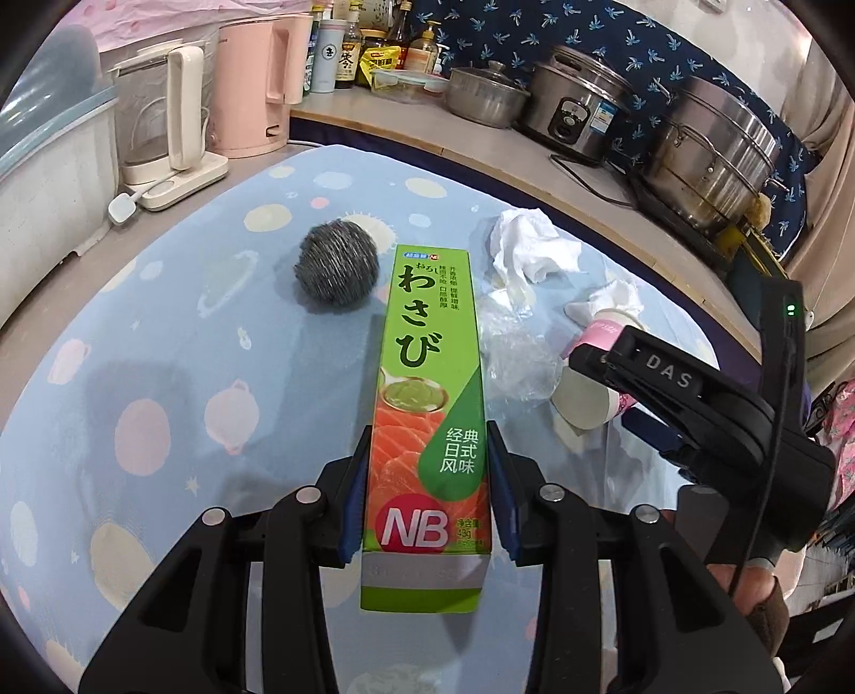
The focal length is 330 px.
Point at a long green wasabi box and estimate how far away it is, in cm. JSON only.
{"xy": [426, 543], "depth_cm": 8.4}
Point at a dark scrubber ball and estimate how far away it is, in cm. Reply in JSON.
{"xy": [336, 270], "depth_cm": 19.6}
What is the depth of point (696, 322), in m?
0.409
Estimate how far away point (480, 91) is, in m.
0.529
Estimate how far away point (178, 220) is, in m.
0.280
